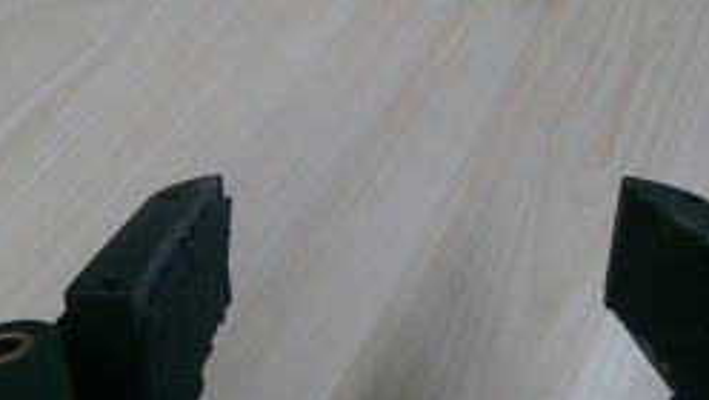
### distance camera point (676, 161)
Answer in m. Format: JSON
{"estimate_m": 0.191}

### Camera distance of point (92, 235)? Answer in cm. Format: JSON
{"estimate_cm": 16.7}

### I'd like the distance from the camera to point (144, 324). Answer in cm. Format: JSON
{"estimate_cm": 6.9}

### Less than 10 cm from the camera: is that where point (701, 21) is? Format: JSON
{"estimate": false}

